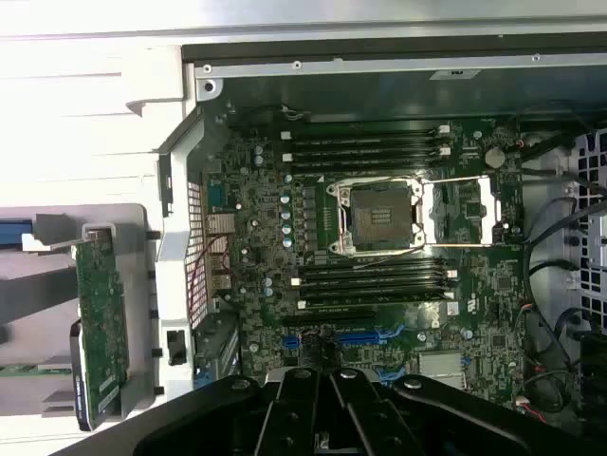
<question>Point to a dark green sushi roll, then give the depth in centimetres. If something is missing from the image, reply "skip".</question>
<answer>skip</answer>
<question>how far away is pixel (504,154) from the camera in this shot
Report lengths in centimetres. A rough figure will do.</question>
<answer>The distance between the camera and pixel (504,154) comes out to 36 cm.</answer>
<question>Where in the image do you see the motherboard, and how far from the camera (in centimetres)? If something is missing from the image, reply "skip".</question>
<answer>(266,219), 36 cm</answer>
